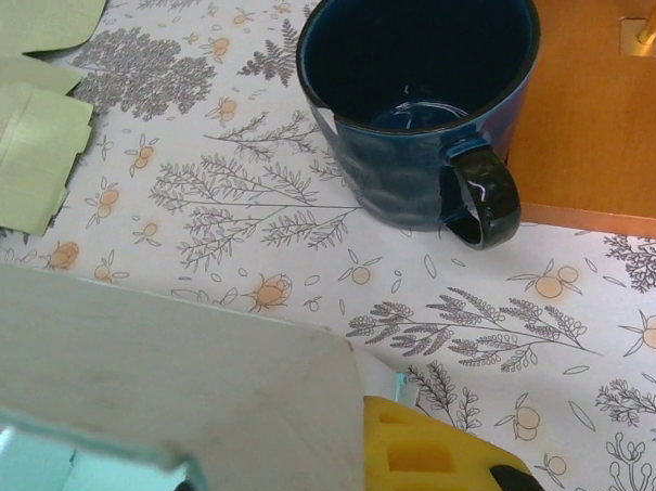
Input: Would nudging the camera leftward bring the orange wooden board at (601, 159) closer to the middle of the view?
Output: no
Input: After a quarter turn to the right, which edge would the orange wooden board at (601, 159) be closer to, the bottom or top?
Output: bottom
